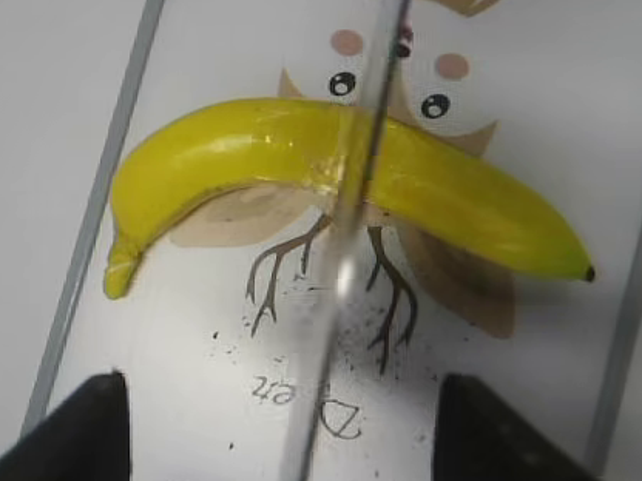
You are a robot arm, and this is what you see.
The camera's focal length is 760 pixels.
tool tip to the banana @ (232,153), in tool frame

0.7 inches to the left, 0.1 inches up and 6.7 inches forward

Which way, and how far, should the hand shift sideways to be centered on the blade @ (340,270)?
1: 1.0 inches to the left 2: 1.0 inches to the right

2: 1.0 inches to the right

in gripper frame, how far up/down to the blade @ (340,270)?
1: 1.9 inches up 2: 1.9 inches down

2: 1.9 inches down

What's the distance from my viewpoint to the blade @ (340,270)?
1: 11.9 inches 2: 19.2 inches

1: 11.9 inches

